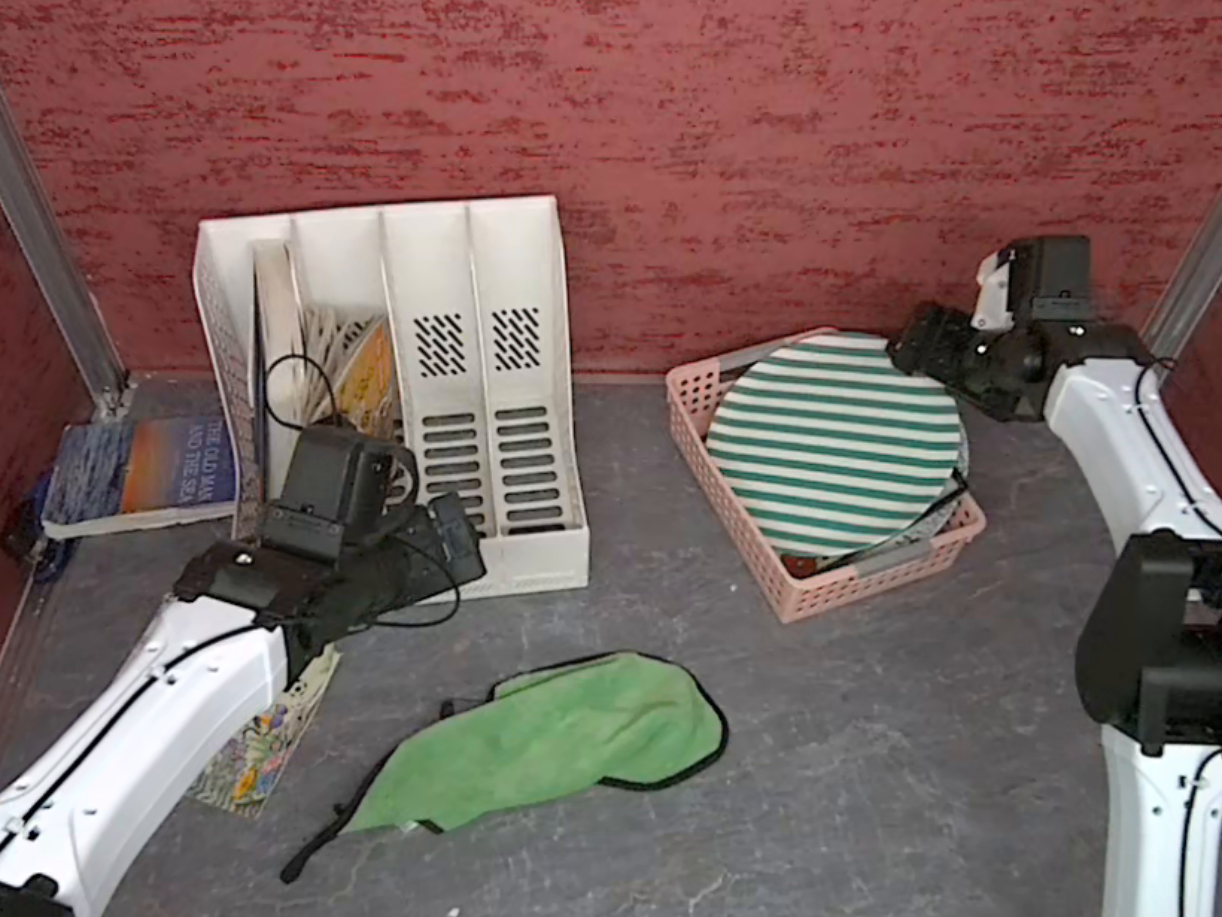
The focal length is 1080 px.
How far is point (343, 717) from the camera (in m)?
0.97
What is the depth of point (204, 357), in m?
0.96
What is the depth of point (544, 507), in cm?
111.6
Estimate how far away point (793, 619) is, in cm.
102.6
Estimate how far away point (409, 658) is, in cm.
100.8
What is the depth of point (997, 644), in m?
1.02
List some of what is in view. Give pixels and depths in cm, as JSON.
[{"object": "blue book", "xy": [91, 459], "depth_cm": 113.4}]
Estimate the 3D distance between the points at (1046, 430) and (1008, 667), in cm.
30.4
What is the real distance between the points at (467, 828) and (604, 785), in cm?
12.0
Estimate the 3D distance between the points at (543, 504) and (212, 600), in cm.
56.5
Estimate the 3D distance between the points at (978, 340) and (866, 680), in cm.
32.2
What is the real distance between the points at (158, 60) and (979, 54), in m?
0.73
